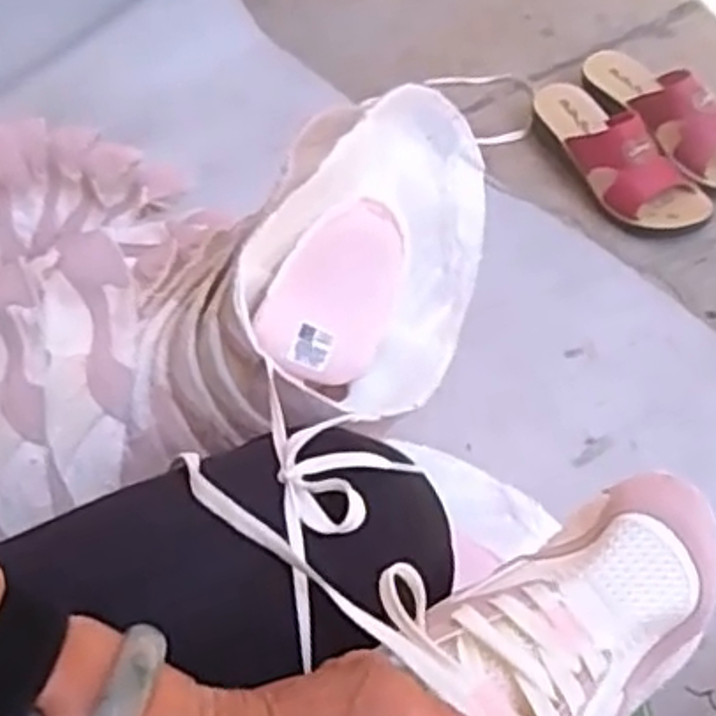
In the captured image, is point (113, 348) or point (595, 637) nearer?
point (595, 637)

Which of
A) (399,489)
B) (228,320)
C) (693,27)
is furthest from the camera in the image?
(693,27)

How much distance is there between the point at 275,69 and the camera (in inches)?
44.72

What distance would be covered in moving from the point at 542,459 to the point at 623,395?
0.307ft

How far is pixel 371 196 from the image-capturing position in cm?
59.1

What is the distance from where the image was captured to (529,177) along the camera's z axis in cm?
100.4

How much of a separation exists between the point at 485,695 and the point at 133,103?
2.970ft

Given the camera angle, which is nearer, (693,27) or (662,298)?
(662,298)

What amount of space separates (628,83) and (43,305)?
67.8cm

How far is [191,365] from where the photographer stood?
1.838 feet

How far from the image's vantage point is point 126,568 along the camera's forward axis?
0.44m

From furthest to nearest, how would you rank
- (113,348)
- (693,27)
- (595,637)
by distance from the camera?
(693,27) → (113,348) → (595,637)

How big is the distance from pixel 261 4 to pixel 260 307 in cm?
72.2

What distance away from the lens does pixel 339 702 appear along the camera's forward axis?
1.069 ft

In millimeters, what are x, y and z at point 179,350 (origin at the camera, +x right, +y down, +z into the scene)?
(-98, -5, 572)

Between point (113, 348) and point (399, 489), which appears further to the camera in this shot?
point (113, 348)

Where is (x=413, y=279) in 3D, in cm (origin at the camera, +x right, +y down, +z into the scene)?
(3.6, -4.9, 61.3)

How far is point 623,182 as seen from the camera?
915mm

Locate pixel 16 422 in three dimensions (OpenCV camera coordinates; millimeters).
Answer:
(-179, 34, 558)

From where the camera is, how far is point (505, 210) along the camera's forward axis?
3.063 ft

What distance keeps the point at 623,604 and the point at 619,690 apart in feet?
0.14

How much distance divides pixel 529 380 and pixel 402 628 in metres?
0.50

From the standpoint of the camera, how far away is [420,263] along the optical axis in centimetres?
61.1
